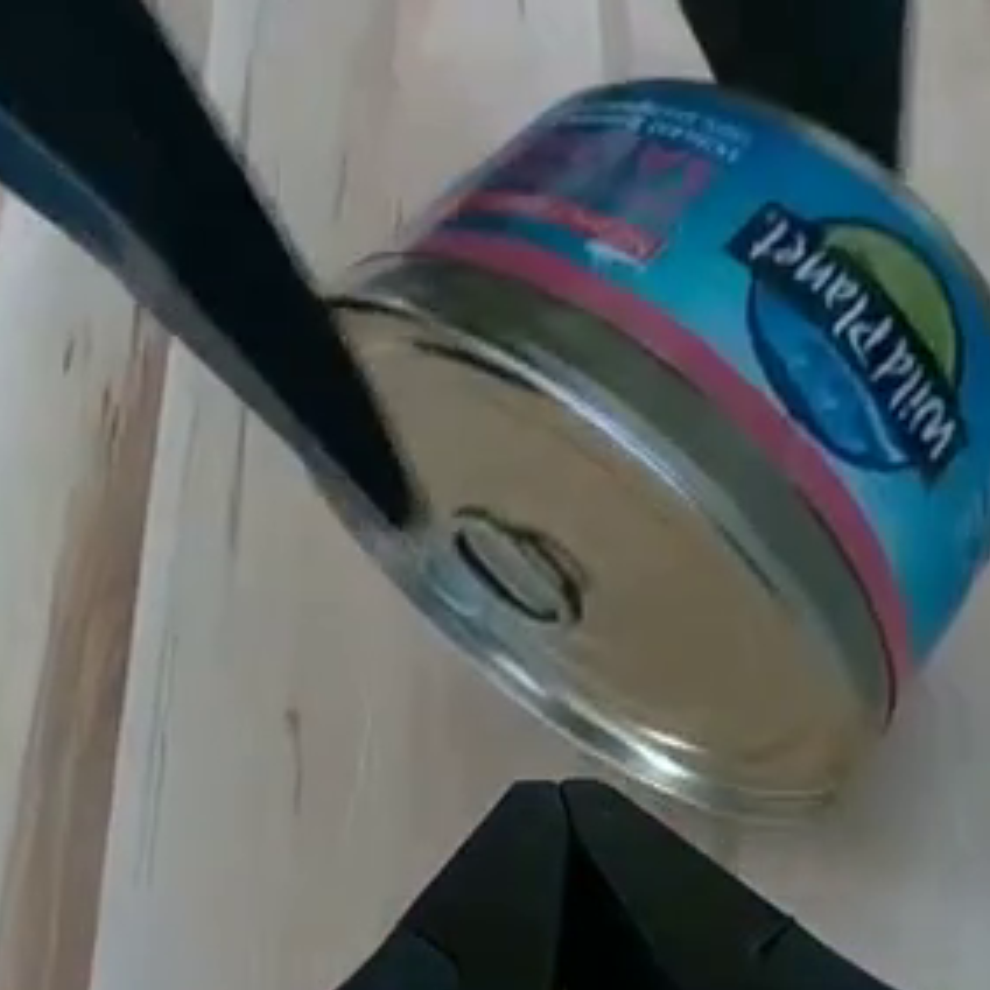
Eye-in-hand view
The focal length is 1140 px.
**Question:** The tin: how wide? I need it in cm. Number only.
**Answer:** 6.8

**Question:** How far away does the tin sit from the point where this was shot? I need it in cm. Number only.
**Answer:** 10.1

